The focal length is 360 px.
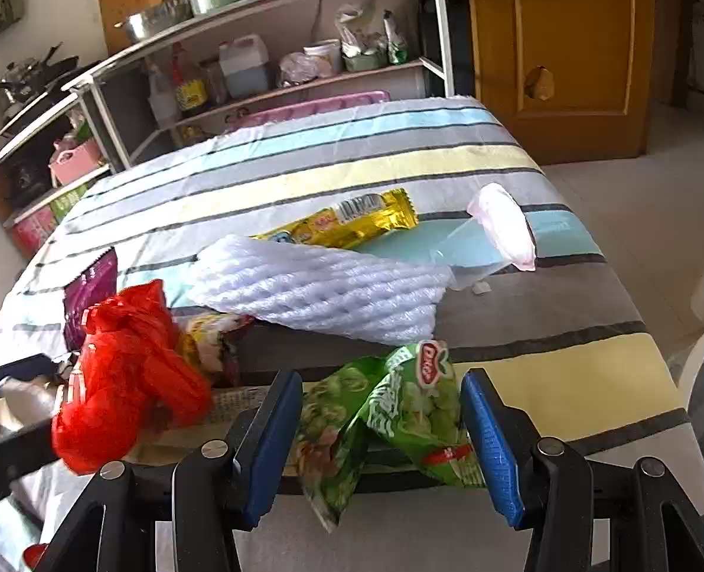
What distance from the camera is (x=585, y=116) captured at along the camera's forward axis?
1.011m

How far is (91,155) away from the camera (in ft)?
2.806

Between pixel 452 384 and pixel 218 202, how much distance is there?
0.261m

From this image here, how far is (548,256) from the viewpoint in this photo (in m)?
0.181

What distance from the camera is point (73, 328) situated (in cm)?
17.3

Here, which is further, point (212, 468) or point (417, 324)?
point (417, 324)

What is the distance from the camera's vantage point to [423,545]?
0.327 feet

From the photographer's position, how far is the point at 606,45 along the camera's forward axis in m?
0.813

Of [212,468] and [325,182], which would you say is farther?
[325,182]

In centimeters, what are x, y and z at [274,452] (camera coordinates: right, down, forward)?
(-2.0, 4.2, 8.4)

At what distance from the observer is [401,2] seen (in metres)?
0.989

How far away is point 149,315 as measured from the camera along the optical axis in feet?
0.506

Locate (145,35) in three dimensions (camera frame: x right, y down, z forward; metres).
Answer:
(-0.651, -0.762, 0.782)

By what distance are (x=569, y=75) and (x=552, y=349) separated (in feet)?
4.069

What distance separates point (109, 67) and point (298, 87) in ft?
2.064

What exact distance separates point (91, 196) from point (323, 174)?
39.5 cm

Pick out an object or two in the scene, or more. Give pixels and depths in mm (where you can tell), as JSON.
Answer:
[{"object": "white bin", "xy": [694, 357]}, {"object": "striped cloth", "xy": [529, 322], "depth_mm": 155}, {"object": "red plastic bag", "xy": [127, 381], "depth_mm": 113}, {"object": "green snack wrapper", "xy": [381, 422], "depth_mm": 100}]

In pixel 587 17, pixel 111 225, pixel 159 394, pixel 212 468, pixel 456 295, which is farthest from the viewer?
pixel 587 17
